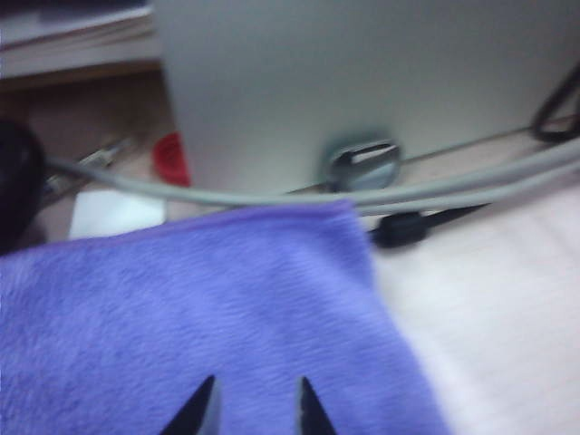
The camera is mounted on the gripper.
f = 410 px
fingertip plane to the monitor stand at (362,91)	11.8 centimetres
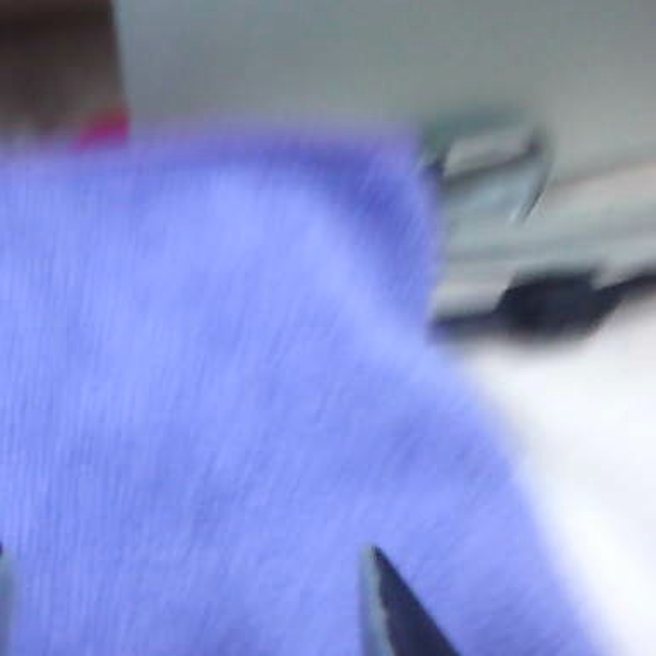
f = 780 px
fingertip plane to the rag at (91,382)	3.8 centimetres
